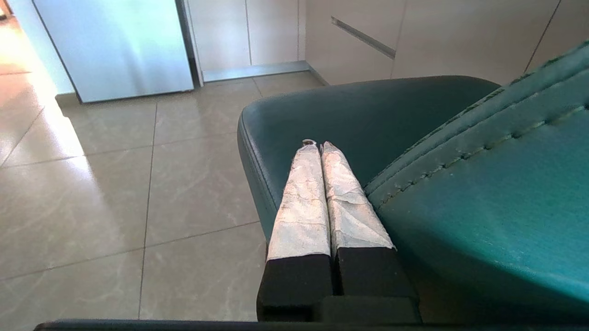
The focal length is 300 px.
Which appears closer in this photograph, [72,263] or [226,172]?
[72,263]

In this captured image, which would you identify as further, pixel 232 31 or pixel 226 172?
pixel 232 31

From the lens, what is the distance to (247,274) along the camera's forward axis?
2.986 feet

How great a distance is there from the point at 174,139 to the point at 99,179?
38.6cm

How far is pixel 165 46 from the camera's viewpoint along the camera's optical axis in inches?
64.24

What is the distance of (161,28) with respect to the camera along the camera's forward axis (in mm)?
1575

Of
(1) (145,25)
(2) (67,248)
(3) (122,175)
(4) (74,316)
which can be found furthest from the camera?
(1) (145,25)

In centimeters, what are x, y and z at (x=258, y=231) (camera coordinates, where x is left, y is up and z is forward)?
(13.3, -21.6, 103.8)

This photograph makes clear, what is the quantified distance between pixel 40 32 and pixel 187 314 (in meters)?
1.483

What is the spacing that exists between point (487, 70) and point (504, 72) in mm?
36

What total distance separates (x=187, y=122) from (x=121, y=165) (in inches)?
16.90

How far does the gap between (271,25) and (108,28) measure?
860 millimetres

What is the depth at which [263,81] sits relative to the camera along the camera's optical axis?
1.931m

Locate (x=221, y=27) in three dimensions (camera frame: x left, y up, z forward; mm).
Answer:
(439, 820, 1718)

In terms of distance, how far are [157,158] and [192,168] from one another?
176mm

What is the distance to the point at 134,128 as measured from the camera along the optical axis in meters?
1.517

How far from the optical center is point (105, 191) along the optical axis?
1.155 meters

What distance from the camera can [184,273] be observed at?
901 mm

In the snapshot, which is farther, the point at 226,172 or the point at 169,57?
the point at 169,57

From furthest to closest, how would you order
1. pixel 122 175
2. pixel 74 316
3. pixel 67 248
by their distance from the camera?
pixel 122 175
pixel 67 248
pixel 74 316

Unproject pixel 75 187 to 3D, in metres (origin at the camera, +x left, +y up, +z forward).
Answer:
(0.873, -0.074, 1.158)

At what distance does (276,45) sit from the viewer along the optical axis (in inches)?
73.11

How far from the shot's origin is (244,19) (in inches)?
68.55
